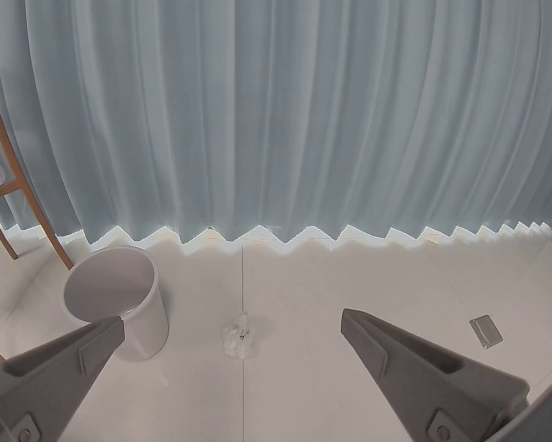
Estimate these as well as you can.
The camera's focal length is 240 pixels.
- Report the depth value at the surface at <346, 141>. I need it in centimetres. Digits only.
= 70.1
- Which of these is closer to the viewer: the surface at <330, 266> or the surface at <349, 10>?
= surface at <349, 10>
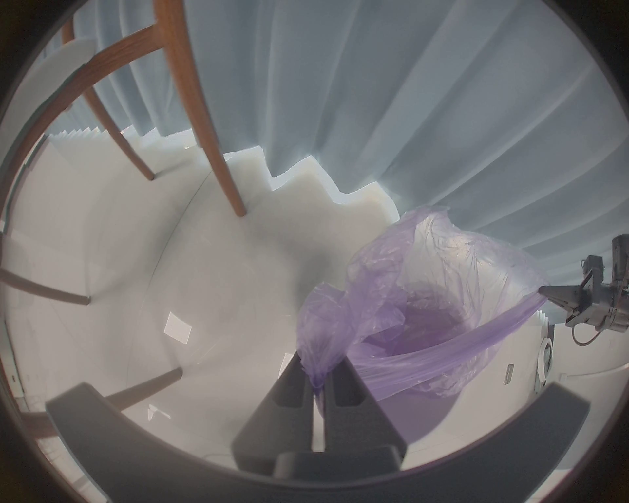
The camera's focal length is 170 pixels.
- Report the depth value at the surface at <262, 189>. I need it in centimetres. Digits only.
= 43.3
- Which of these is closer to the viewer: the surface at <263, 219> or the surface at <247, 299>?
= surface at <247, 299>
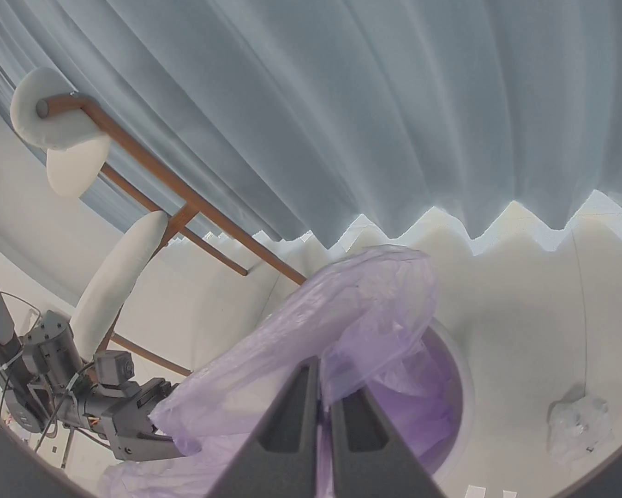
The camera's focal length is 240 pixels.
- Report the depth value at the surface at <278, 161>. I need it in centimetres. Digits only.
= 50.5
- Which of these is closer to the viewer: the surface at <352, 26> or the surface at <270, 239>?
= surface at <352, 26>
